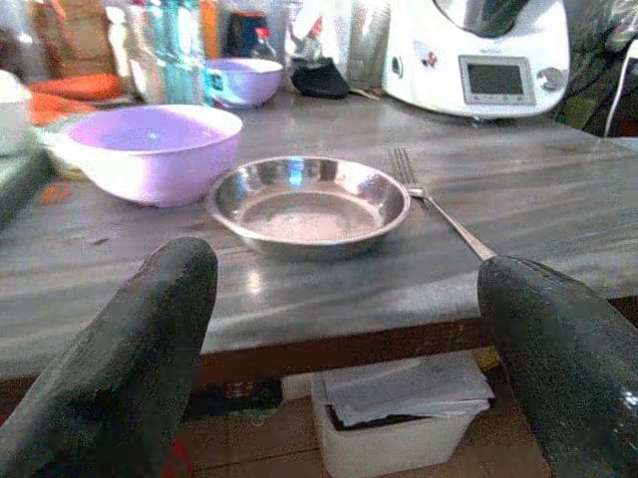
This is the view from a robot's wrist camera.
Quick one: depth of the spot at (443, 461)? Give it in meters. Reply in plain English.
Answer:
The scene depth at the spot at (443, 461) is 0.870 m.
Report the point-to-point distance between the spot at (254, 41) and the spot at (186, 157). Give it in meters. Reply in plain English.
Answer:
As the crow flies, the spot at (254, 41) to the spot at (186, 157) is 0.494 m.
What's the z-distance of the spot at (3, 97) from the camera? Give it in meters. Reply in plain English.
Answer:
The camera is separated from the spot at (3, 97) by 0.379 m.
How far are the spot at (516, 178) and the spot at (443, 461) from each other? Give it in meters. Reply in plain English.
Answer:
Measured in 3D, the distance from the spot at (516, 178) to the spot at (443, 461) is 0.700 m.
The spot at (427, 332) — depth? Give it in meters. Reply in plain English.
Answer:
Along the camera's viewing axis, the spot at (427, 332) is 0.259 m out.
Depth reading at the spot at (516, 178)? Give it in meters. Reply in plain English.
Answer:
The range from the camera to the spot at (516, 178) is 0.438 m.
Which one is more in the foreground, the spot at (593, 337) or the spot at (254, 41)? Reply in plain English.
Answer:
Measured from the camera, the closer of the spot at (593, 337) and the spot at (254, 41) is the spot at (593, 337).
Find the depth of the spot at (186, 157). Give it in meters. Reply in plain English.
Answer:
The spot at (186, 157) has a depth from the camera of 0.298 m.
